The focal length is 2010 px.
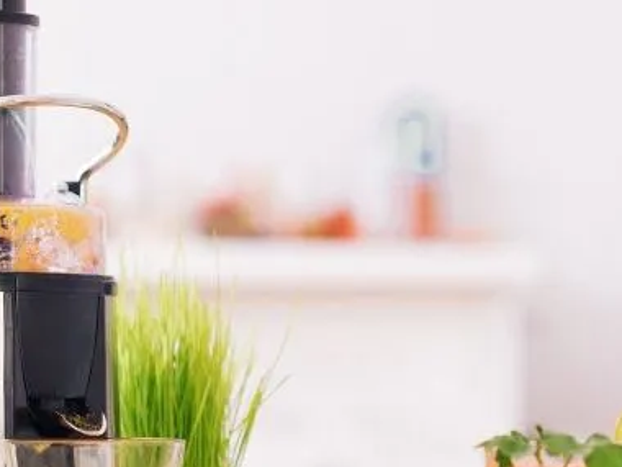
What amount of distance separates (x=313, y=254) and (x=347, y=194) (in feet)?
1.70

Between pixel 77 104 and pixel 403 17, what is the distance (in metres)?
4.16

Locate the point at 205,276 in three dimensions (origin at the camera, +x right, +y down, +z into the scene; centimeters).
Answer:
(-27, 11, 511)

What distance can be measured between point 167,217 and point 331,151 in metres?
0.49

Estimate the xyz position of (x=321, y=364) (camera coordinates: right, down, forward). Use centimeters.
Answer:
(3, 33, 506)

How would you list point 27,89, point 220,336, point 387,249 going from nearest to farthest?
point 27,89, point 220,336, point 387,249

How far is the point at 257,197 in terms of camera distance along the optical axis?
17.4 feet

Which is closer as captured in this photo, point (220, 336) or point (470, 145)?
point (220, 336)

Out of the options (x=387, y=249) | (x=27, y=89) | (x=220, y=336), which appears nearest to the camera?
(x=27, y=89)

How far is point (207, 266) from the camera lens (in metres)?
5.12

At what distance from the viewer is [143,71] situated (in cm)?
545

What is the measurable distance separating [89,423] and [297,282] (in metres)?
3.51

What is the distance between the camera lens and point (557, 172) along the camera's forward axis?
5.50 meters

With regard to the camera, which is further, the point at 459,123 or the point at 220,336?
the point at 459,123

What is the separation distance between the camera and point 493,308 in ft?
16.4

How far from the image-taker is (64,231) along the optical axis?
145 cm

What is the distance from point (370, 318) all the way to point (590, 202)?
0.82m

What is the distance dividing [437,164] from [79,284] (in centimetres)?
389

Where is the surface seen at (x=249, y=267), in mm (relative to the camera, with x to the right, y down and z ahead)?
(-149, 83, 4873)

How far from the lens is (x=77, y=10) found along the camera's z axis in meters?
5.45

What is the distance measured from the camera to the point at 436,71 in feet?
18.0

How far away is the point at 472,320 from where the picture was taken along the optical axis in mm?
5002

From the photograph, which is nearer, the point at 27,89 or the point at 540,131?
the point at 27,89
